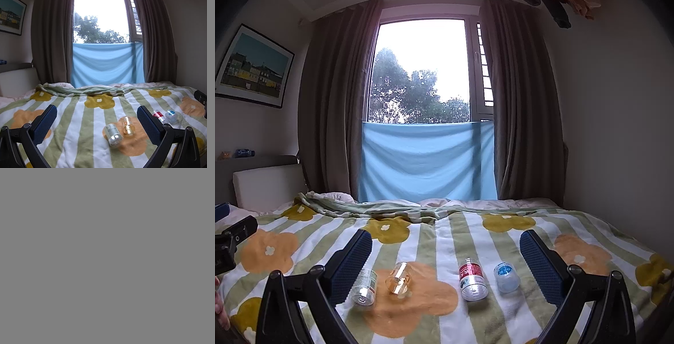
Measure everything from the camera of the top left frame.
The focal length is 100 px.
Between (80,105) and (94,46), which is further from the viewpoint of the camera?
(94,46)

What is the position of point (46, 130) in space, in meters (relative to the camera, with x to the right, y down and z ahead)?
(-0.059, 0.050, 0.079)

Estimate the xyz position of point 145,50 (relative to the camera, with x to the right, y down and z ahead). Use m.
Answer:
(0.597, -0.459, 1.183)

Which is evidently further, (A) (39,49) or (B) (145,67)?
(B) (145,67)

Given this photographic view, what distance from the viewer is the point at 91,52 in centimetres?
126.7

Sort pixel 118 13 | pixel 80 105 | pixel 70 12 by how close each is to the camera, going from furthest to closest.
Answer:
pixel 118 13 → pixel 70 12 → pixel 80 105

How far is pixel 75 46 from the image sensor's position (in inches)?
47.99

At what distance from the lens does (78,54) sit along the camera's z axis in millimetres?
1255

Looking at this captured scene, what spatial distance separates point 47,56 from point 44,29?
394mm

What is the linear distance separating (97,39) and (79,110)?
1054 mm

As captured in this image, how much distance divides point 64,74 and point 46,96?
1.466ft

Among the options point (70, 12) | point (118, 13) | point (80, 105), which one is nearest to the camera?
point (80, 105)

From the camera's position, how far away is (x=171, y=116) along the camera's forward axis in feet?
1.373

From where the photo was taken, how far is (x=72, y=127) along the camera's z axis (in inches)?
18.27

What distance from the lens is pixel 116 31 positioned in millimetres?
1265

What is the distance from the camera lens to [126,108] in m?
0.668

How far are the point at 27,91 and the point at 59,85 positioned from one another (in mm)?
399

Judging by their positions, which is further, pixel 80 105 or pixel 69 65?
pixel 69 65

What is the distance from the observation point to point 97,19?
118.8 cm

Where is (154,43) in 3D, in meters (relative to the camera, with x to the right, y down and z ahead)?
(0.714, -0.544, 1.098)

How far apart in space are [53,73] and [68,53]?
0.315 m

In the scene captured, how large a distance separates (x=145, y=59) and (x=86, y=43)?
88.0 centimetres

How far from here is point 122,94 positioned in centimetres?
86.6
